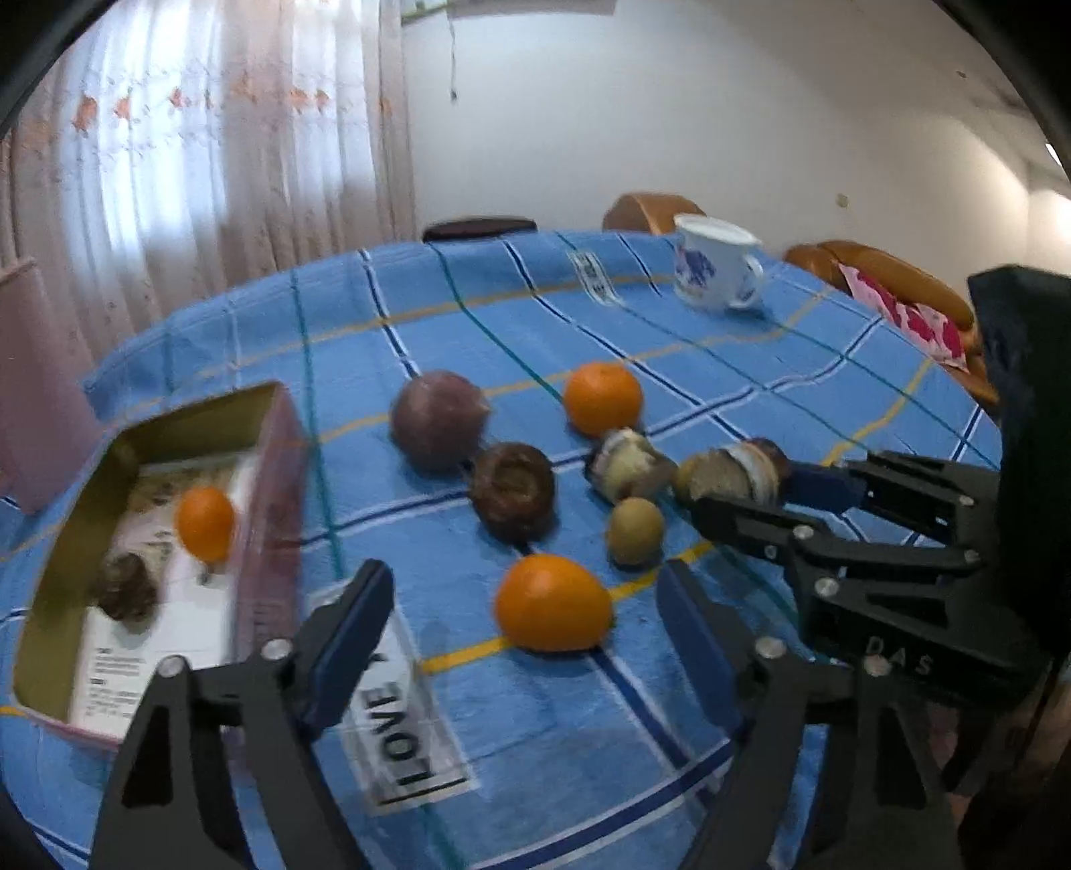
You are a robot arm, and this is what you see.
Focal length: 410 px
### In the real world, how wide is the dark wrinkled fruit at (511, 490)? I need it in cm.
Approximately 3.7 centimeters.

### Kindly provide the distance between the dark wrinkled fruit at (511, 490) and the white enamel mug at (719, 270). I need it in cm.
Approximately 37.1 centimeters.

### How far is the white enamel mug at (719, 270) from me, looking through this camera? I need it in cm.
Approximately 37.6 centimeters.

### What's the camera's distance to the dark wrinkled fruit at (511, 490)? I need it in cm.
Approximately 17.1 centimeters.

